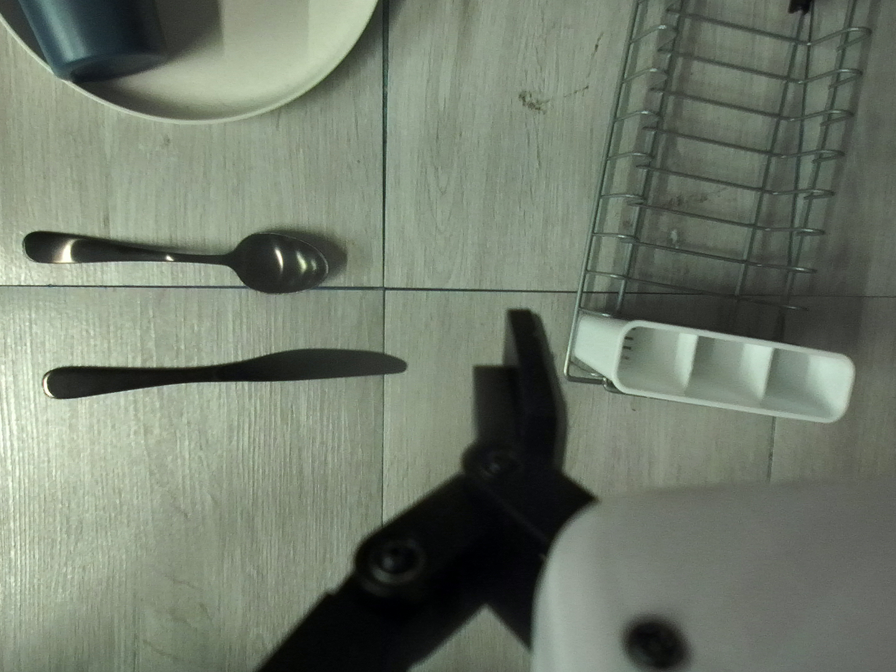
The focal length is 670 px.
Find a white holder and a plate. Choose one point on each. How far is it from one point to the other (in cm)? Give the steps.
White holder: pixel (672, 363), depth ≈ 41.2 cm
Plate: pixel (258, 50), depth ≈ 43.6 cm
Difference across the image ≈ 33.1 cm
Depth difference = 43.6 − 41.2 = 2.4 cm
Total distance = √(difference across the image² + depth difference²) = √(33.1² + 2.4²) = 33.2 cm
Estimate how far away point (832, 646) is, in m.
0.065
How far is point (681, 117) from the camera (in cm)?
48.0
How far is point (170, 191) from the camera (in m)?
0.441
